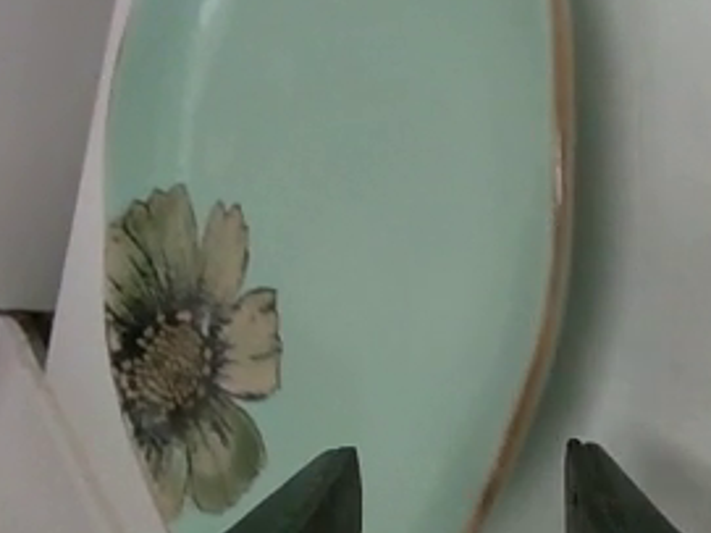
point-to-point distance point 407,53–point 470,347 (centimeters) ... 6.6
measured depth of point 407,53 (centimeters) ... 22.5
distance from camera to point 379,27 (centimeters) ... 23.5
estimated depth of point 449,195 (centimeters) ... 21.1
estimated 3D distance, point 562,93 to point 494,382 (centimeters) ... 5.6
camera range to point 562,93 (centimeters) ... 17.5
